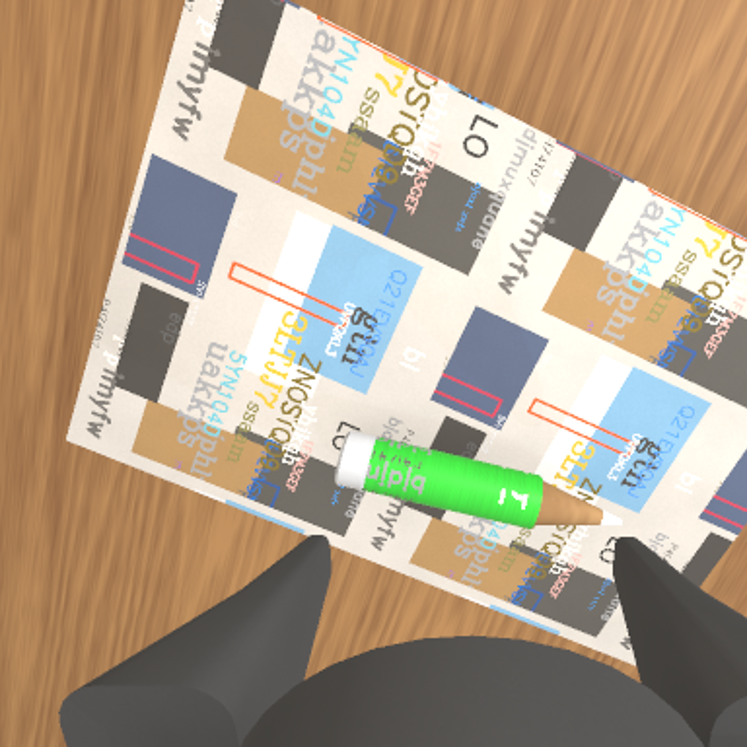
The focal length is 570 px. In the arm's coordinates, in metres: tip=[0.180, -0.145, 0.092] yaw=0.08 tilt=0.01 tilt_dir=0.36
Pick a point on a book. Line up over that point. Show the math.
Book: at (444, 321)
Spot straight below the gripper: (471, 514)
Offset right in the image ≈ -0.007 m
Offset up in the image ≈ 0.059 m
Image right, in the arm's axes = (cos(yaw), sin(yaw)) = (cos(0.08), sin(0.08)) = (0.997, 0.080)
Image up, in the arm's axes = (-sin(yaw), cos(yaw)) = (-0.080, 0.997)
Move = offset right * image right + offset up * image up = -0.007 * (0.997, 0.080) + 0.059 * (-0.080, 0.997) = (-0.012, 0.058) m
Target = tip + move = (0.180, -0.145) + (-0.012, 0.058) = (0.168, -0.087) m
Distance to move = sqrt((-0.012)^2 + 0.058^2) = 0.059 m
Lined up already (within 0.02 m)? 0.059 >= 0.02, so no
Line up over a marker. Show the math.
Marker: at (460, 485)
Spot straight below the gripper: (471, 514)
Offset right in the image ≈ -0.003 m
Offset up in the image ≈ 0.011 m
Image right, in the arm's axes = (cos(yaw), sin(yaw)) = (cos(0.08), sin(0.08)) = (0.997, 0.080)
Image up, in the arm's axes = (-sin(yaw), cos(yaw)) = (-0.080, 0.997)
Move = offset right * image right + offset up * image up = -0.003 * (0.997, 0.080) + 0.011 * (-0.080, 0.997) = (-0.004, 0.011) m
Target = tip + move = (0.180, -0.145) + (-0.004, 0.011) = (0.176, -0.134) m
Distance to move = sqrt((-0.004)^2 + 0.011^2) = 0.012 m
Lined up already (within 0.02 m)? 0.012 < 0.02, so yes
